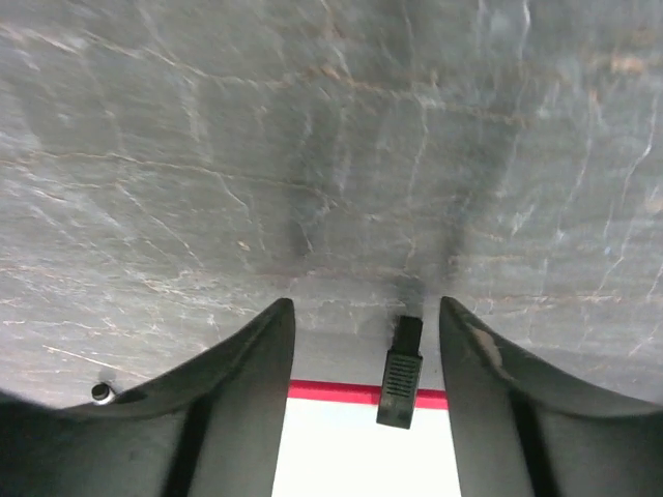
How far off is the point at (460, 203) from whoever took this picture (cm)? Tell me briefly.
Answer: The camera sees the point at (460, 203) at a depth of 11.0 centimeters.
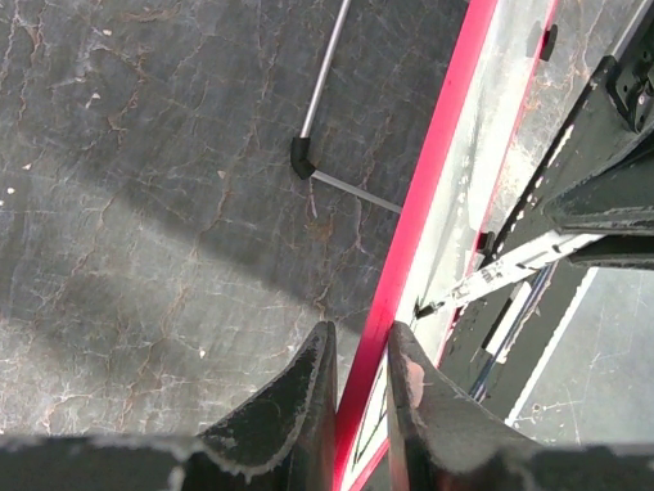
How far off is the point at (31, 386) from whoever took this picture (cm)? Tell me briefly.
Answer: The camera sees the point at (31, 386) at a depth of 29.4 centimeters.
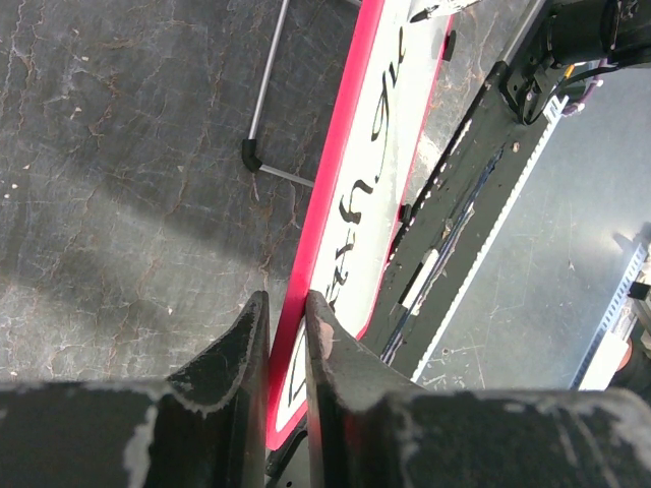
How far off is the point at (93, 334) from whoever took this picture (cm)? Tell me briefly.
Answer: The camera sees the point at (93, 334) at a depth of 29.5 centimeters.
